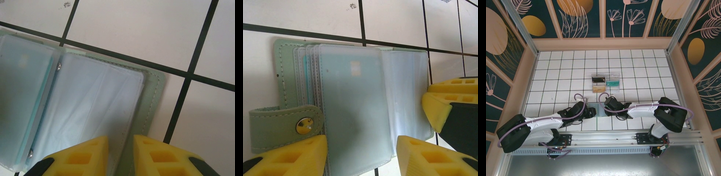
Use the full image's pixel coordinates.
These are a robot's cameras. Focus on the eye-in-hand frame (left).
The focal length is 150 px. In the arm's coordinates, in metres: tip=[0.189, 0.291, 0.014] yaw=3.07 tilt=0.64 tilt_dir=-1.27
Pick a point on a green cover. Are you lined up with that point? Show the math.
Green cover: pixel (150, 95)
Going straight down, the gripper lands at: (121, 142)
Gap right in the image: about 0.020 m
Gap up in the image: about 0.030 m
Image right, in the arm's axes = (cos(yaw), sin(yaw)) = (cos(3.07), sin(3.07)) = (-0.997, 0.072)
Image up, in the arm's axes = (-sin(yaw), cos(yaw)) = (-0.072, -0.997)
Move = gap right * image right + gap up * image up = 0.020 * (-0.997, 0.072) + 0.030 * (-0.072, -0.997) = (-0.022, -0.028) m
Target = tip + move = (0.189, 0.291) + (-0.022, -0.028) = (0.167, 0.263) m
Distance to move = sqrt((-0.022)^2 + (-0.028)^2) = 0.036 m
Lined up (within 0.02 m)? 0.036 >= 0.02, so no
